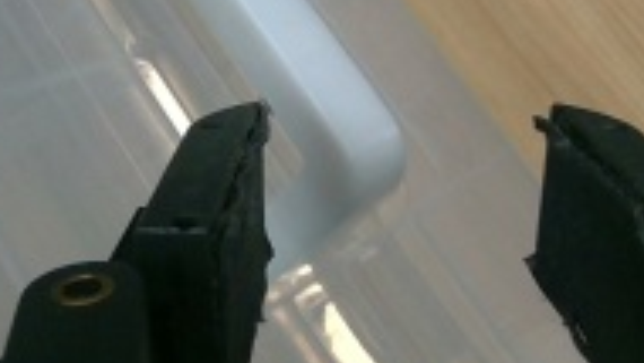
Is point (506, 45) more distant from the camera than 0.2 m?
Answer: Yes.
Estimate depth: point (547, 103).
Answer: I'd say 0.402 m.
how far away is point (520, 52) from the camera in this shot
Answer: The camera is 0.408 m from point (520, 52).
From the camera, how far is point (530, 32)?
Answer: I'd say 0.411 m.
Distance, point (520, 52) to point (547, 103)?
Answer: roughly 0.033 m
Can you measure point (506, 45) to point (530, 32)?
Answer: Looks like 0.017 m.
